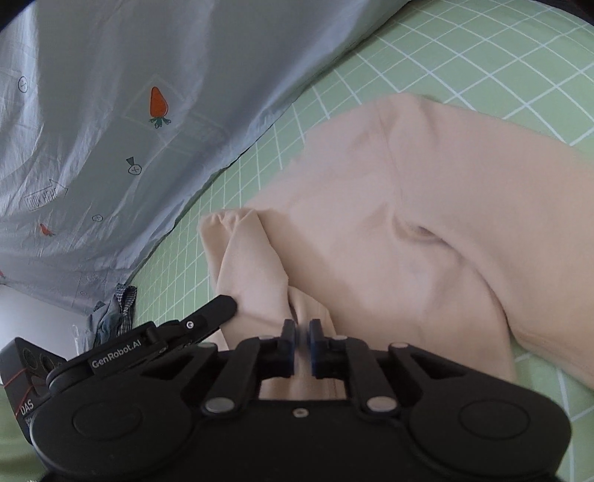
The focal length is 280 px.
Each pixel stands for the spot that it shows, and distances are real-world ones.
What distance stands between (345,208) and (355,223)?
0.74 inches

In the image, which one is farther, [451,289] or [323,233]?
[323,233]

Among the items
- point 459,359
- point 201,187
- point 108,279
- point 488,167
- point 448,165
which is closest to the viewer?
point 459,359

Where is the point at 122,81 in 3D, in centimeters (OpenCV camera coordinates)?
(-23.6, -22.9, 24.7)

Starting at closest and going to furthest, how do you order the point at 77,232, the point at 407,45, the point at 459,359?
the point at 459,359 < the point at 407,45 < the point at 77,232

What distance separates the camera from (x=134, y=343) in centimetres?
12.8

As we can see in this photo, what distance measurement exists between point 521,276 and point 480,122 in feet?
0.373

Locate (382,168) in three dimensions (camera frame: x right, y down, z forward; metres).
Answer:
(0.061, -0.070, 0.202)

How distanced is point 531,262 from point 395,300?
0.285 feet

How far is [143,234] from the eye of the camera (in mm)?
564

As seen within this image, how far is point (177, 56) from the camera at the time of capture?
0.247 metres

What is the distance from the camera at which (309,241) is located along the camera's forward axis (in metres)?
0.231

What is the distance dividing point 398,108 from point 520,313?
18.5 centimetres

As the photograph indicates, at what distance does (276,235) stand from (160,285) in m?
0.343

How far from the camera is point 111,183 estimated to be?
15.92 inches

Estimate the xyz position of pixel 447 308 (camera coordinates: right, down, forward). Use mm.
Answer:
(78, 28, 134)

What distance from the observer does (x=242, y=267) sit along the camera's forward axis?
0.187 metres

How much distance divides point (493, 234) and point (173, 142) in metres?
0.426

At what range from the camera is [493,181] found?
13.9 cm

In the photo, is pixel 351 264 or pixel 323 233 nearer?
pixel 351 264

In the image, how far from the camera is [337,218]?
218 millimetres

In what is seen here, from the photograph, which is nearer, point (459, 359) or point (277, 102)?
point (459, 359)

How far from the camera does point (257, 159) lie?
13.75 inches
